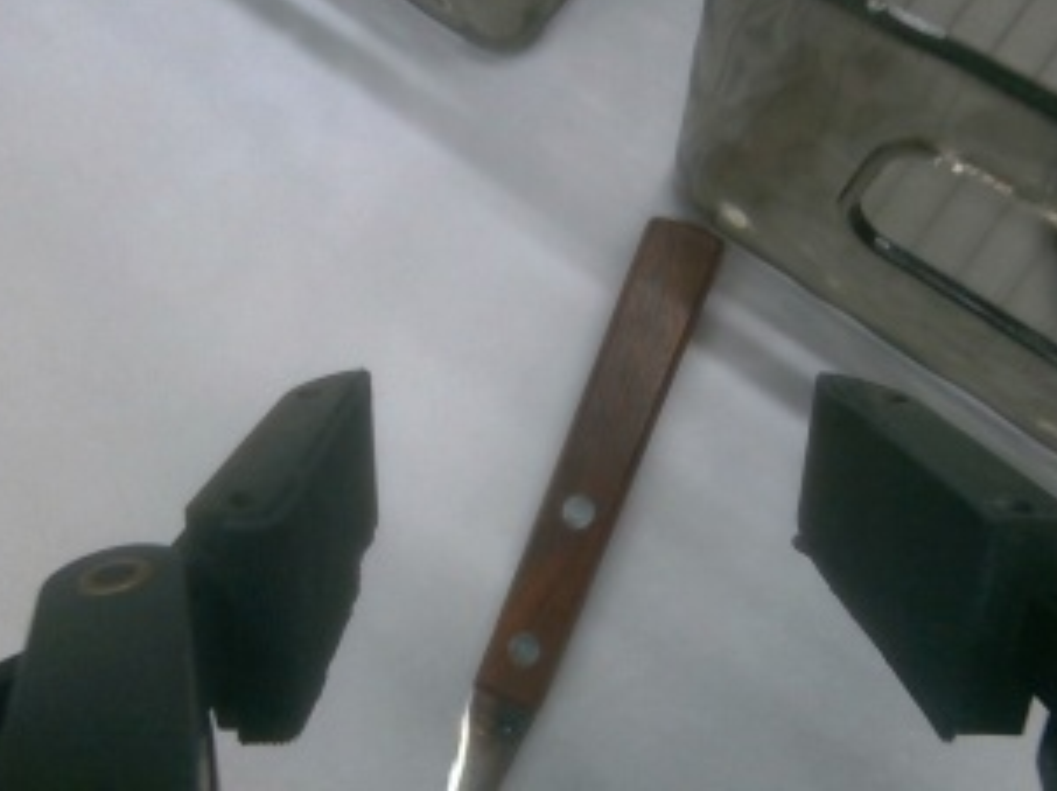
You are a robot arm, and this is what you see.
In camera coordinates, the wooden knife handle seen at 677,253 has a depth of 0.151 m.
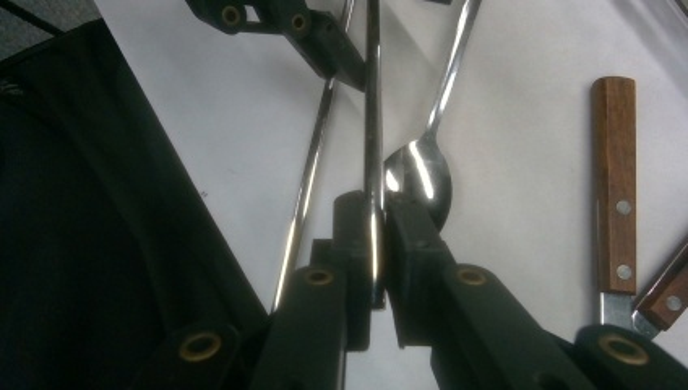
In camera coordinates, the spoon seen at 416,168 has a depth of 0.152 m.
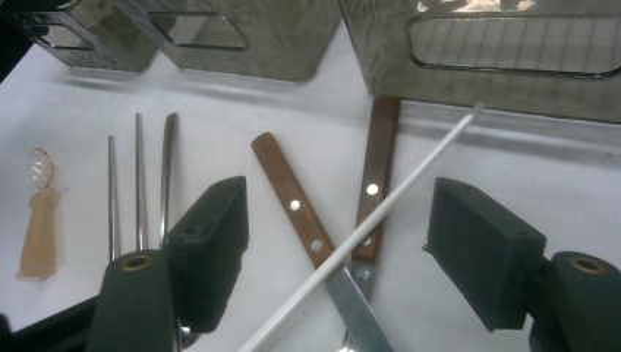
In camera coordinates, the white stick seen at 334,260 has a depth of 0.158 m.
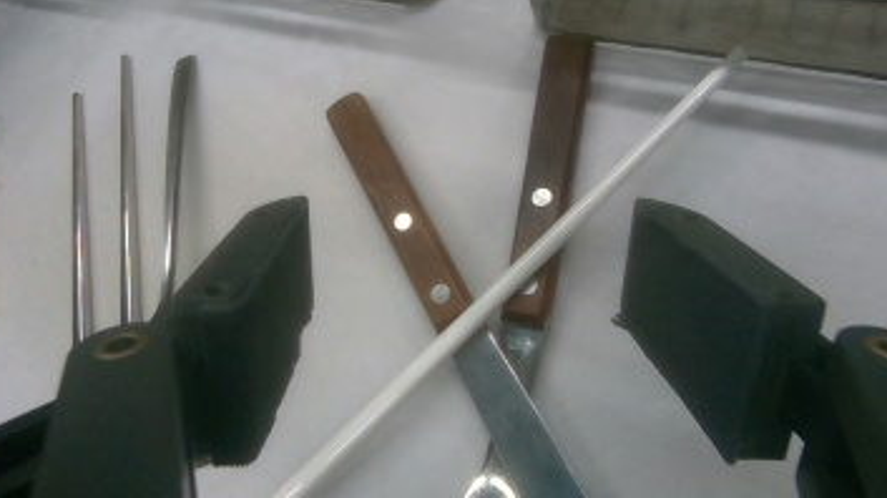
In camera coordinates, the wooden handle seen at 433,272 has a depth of 0.164 m.
